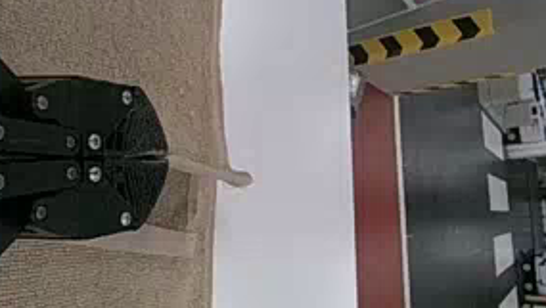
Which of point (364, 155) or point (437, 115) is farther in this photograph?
point (437, 115)

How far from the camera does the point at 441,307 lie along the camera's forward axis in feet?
11.615

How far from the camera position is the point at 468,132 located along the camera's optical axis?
5.242 m

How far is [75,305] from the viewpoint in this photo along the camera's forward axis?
0.230 meters

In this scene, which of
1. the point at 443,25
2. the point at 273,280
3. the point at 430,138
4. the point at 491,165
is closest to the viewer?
the point at 273,280

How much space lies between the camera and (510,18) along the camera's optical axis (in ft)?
5.880

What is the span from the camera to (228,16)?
0.357 meters

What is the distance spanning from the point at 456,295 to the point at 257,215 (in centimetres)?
424.4

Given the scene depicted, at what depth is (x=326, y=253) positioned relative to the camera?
435mm

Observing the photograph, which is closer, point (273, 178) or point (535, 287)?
point (273, 178)

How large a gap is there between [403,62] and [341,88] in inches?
77.40

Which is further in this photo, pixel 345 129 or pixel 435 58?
pixel 435 58

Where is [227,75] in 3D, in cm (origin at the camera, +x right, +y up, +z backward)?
(-3.7, 6.4, -34.2)

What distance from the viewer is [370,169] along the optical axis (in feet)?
8.753

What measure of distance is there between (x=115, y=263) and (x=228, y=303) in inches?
4.02

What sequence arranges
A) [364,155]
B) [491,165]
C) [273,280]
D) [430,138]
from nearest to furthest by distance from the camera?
[273,280]
[364,155]
[430,138]
[491,165]

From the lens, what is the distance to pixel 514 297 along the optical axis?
6778mm

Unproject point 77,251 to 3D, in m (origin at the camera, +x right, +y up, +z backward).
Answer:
(-0.105, -0.053, -0.234)

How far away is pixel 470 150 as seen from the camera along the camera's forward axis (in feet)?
17.032

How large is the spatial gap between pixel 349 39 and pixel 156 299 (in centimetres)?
217.2

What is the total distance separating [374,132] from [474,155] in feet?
10.832

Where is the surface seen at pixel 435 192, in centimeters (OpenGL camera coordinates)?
(152.5, -35.9, -377.8)

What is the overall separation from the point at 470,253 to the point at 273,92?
4896mm
